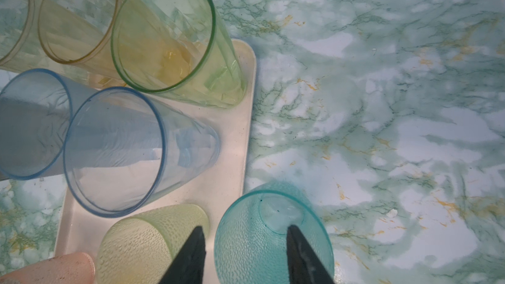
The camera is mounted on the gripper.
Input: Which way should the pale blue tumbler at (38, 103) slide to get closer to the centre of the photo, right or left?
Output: Right.
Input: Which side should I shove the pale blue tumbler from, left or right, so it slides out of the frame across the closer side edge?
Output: Right.
